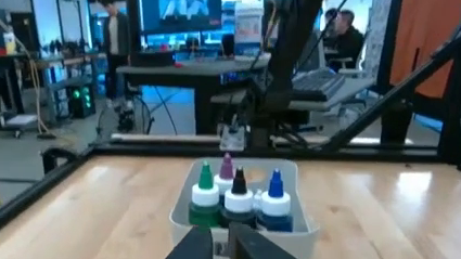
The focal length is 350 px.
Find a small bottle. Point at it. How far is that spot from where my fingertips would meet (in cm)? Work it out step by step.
Where the fingertips would meet: pixel (216, 233), depth: about 11.0 cm
Small bottle: pixel (276, 202), depth: about 32.8 cm
Forward = object depth - fingertip depth = 32.8 - 11.0 = 21.8 cm
Right of the fingertips: about 7.6 cm
Down from the fingertips: about 0.9 cm
Distance = sqrt(forward^2 + right^2 + down^2) = sqrt(21.8^2 + 7.6^2 + 0.9^2) = 23.1 cm
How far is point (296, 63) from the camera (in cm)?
63.2
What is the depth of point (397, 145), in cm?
74.0
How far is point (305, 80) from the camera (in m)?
1.16
